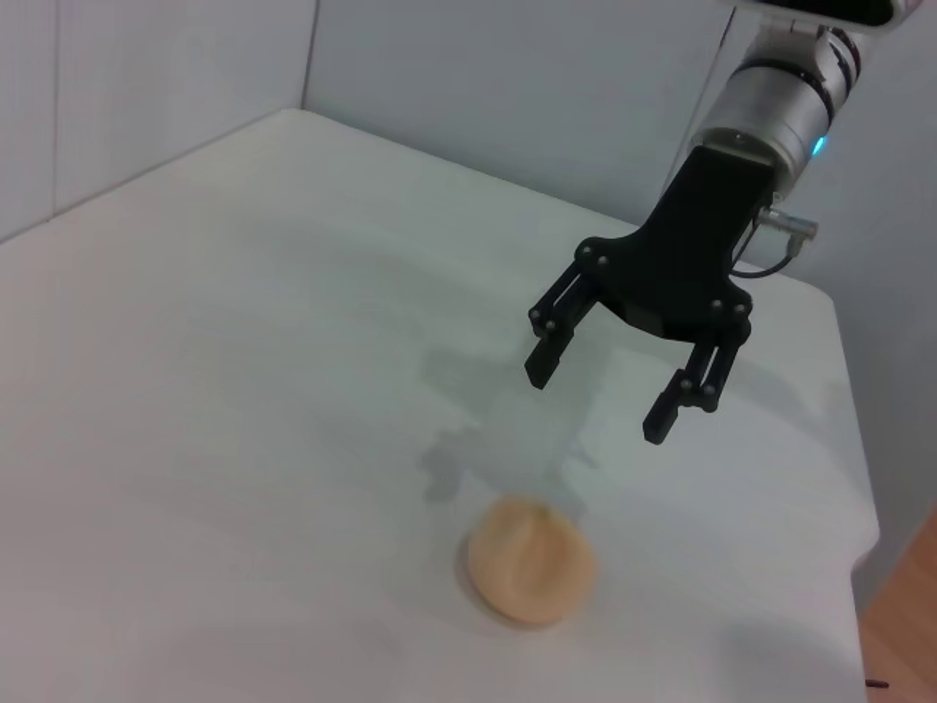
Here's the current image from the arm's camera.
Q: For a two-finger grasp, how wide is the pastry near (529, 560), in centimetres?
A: About 6.7 centimetres
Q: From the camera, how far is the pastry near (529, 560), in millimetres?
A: About 455 millimetres
